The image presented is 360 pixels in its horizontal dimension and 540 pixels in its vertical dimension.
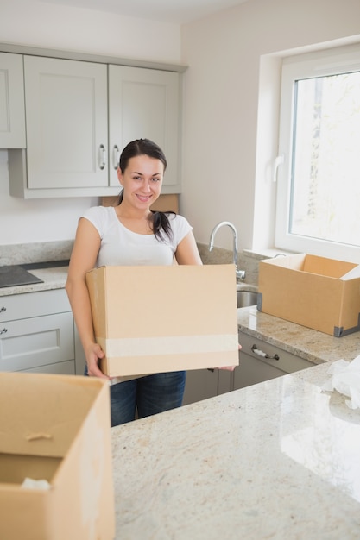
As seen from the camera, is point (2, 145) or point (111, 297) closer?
point (111, 297)

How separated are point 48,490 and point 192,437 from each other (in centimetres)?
66

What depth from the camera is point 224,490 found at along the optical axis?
3.39 ft

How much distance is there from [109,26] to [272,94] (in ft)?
3.40

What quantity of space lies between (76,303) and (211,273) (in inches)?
15.8

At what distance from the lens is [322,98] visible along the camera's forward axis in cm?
263

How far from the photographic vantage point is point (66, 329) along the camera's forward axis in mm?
2822

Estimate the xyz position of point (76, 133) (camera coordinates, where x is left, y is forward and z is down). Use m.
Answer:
(0.57, 2.89, -0.75)

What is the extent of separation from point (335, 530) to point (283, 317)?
1295 millimetres

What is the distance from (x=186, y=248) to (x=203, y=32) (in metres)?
1.87

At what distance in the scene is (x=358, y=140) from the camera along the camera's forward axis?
2.48 metres

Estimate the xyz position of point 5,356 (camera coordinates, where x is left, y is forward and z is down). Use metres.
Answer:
(0.88, 2.68, 0.44)

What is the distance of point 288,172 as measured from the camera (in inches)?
113

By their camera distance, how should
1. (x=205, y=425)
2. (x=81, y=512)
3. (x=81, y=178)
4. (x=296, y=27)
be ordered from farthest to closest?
(x=81, y=178), (x=296, y=27), (x=205, y=425), (x=81, y=512)

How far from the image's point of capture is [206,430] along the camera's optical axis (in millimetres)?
1263

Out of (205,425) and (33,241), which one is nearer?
(205,425)

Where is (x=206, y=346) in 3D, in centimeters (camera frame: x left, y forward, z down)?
(-7, 145, 21)

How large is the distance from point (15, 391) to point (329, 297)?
1433mm

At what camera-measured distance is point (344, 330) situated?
6.52ft

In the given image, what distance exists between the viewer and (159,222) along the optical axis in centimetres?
175

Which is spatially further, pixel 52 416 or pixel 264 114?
pixel 264 114

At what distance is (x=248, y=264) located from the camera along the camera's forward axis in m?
2.95

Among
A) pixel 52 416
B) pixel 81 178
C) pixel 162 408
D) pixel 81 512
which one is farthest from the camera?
pixel 81 178
